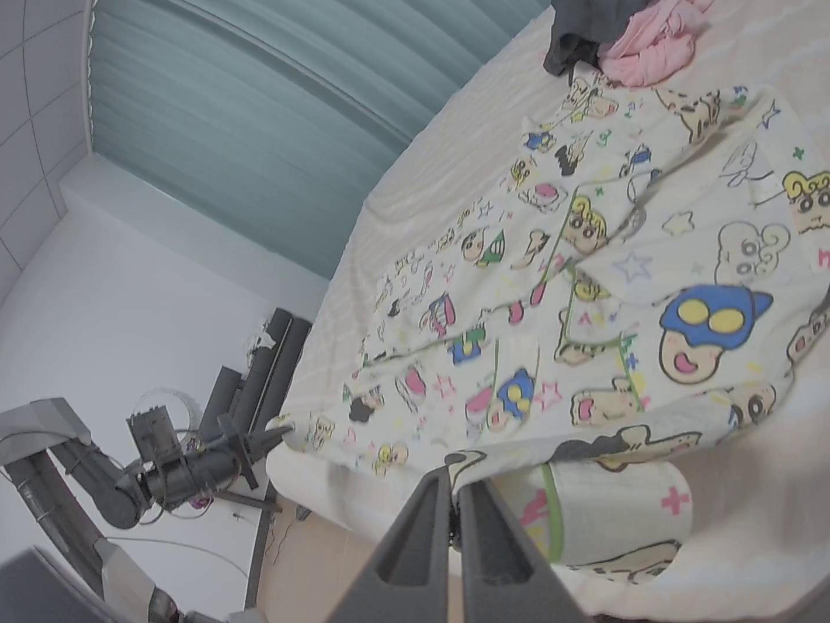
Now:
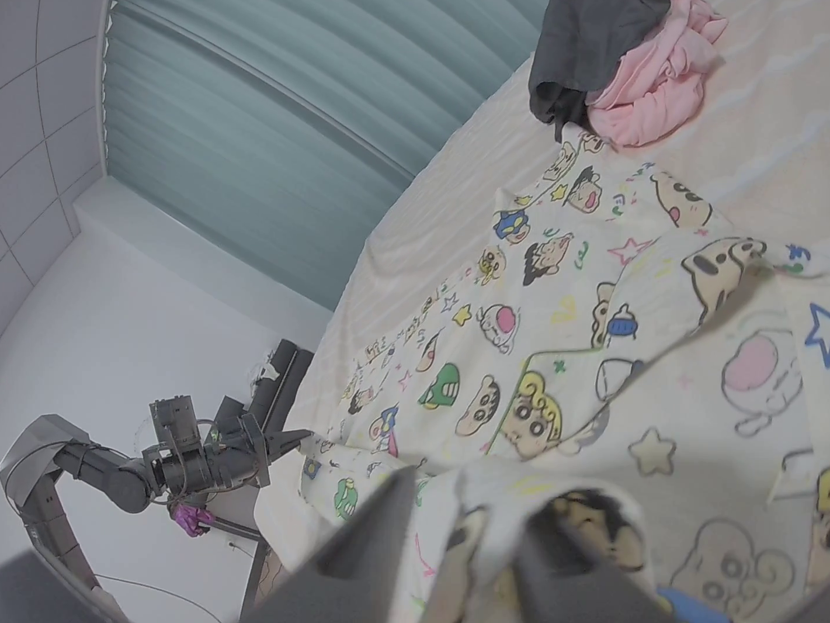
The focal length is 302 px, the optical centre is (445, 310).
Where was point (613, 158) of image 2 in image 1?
[624, 90]
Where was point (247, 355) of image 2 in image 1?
[242, 325]
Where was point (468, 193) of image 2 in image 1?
[482, 137]
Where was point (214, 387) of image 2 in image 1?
[212, 361]
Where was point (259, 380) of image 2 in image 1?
[255, 349]
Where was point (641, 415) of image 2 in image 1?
[671, 234]
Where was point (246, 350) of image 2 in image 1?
[241, 320]
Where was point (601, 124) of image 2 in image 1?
[611, 71]
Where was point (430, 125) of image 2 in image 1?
[429, 89]
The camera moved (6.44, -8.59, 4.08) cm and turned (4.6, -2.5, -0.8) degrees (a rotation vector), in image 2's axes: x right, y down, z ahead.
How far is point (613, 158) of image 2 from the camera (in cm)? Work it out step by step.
In image 1: (624, 90)
Lens distortion: too large to triangulate
Estimated depth ≈ 22.3 cm
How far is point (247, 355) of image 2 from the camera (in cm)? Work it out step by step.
In image 1: (242, 325)
Lens distortion: too large to triangulate
Estimated depth ≈ 216.1 cm
